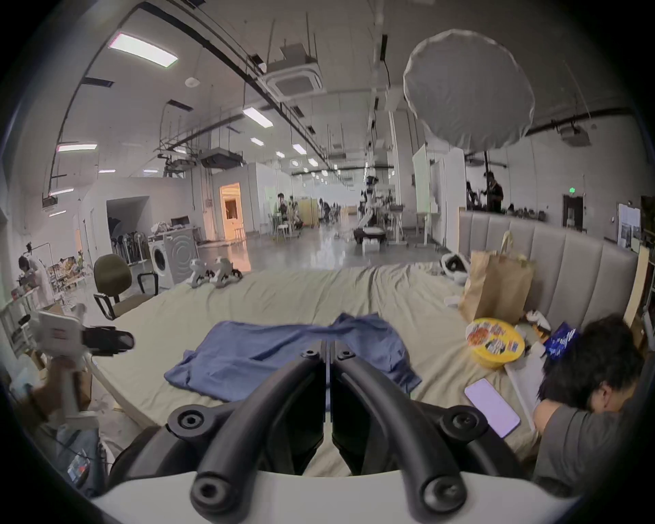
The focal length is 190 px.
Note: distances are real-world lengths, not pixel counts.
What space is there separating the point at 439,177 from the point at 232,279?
3.867 m

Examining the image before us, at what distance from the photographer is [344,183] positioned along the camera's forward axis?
6551 mm

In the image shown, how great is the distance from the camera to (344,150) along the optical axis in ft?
21.426

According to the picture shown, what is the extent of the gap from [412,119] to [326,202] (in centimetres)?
414.2

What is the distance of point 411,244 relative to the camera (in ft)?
12.840

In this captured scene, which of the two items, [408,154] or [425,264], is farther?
[408,154]

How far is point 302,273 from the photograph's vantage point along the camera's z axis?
119.7 cm

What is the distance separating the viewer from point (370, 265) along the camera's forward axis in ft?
9.329

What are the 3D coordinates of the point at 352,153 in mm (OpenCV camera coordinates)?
(948, -4106, 6508)

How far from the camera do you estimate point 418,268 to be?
1.076 metres

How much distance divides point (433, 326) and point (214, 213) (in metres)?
8.249

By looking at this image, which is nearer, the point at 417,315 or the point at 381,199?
the point at 417,315

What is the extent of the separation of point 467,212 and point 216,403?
4.604 feet

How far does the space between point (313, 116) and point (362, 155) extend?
8.299ft

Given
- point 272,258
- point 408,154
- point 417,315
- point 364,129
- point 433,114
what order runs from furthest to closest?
point 364,129 → point 408,154 → point 272,258 → point 433,114 → point 417,315

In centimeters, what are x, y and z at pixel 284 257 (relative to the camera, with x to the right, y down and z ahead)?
(-86.8, -9.9, 383.5)

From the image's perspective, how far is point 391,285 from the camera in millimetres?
902

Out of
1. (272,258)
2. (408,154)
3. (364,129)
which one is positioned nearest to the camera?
(272,258)

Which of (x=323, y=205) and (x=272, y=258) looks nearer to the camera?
(x=272, y=258)

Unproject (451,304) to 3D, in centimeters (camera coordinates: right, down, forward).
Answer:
(48.2, 16.4, 64.5)

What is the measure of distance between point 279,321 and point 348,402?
2.110ft

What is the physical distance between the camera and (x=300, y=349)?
20.24 inches

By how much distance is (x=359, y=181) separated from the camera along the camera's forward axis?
6556 millimetres
